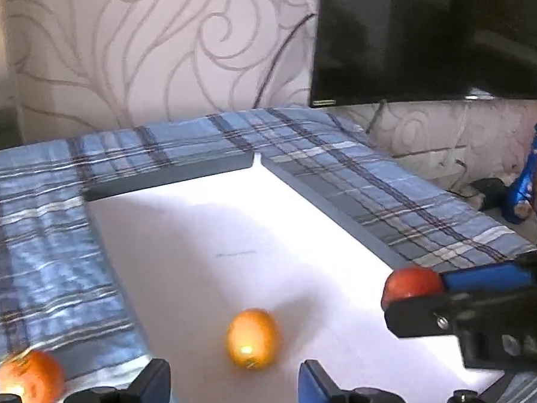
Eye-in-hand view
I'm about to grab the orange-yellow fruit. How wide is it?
Close to 30 mm.
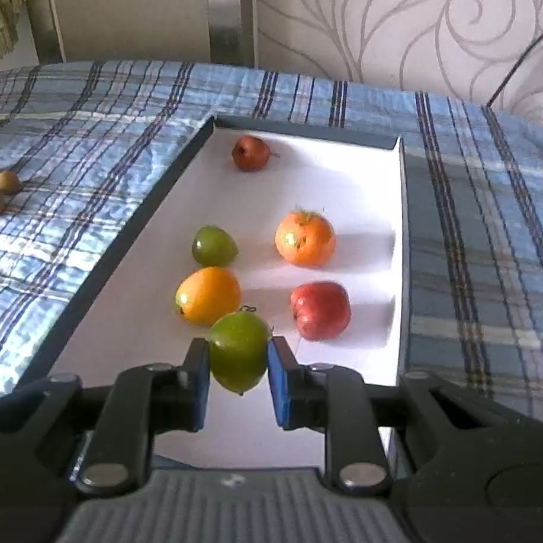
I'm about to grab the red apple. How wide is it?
Close to 33 mm.
